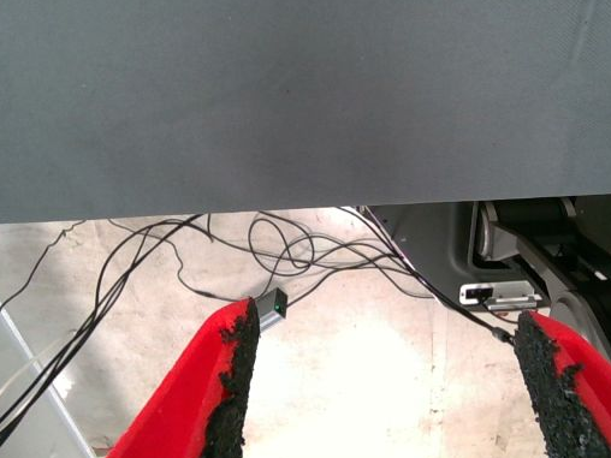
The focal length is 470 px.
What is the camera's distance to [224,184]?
0.237 metres

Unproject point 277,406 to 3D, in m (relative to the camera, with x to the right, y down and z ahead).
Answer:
(-0.103, 0.665, 1.787)

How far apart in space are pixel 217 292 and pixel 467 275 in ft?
2.591

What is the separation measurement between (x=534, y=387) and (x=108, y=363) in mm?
1796

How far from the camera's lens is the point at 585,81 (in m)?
0.198

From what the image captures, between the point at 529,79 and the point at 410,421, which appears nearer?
the point at 529,79

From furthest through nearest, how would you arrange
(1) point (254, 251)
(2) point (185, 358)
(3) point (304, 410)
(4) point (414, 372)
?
(3) point (304, 410) > (4) point (414, 372) > (1) point (254, 251) > (2) point (185, 358)

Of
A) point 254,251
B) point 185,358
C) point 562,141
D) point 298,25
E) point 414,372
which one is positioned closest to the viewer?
point 185,358

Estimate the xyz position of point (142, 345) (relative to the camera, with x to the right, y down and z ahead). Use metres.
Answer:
(-0.539, 0.387, 1.618)

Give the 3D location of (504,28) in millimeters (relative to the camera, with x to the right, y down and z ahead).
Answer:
(84, -85, 187)

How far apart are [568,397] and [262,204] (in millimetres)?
185

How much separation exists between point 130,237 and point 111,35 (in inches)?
48.07

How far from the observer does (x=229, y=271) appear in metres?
1.408

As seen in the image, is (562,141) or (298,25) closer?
(298,25)

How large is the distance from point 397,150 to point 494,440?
2019 mm

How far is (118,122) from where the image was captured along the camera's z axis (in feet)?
0.722

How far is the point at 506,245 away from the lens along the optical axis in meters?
0.800

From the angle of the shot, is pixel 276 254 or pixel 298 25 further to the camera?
pixel 276 254

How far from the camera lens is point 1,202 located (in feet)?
0.817

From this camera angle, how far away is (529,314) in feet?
0.298

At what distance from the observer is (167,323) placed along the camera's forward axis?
1.551 metres

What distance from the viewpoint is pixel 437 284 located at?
0.991 meters
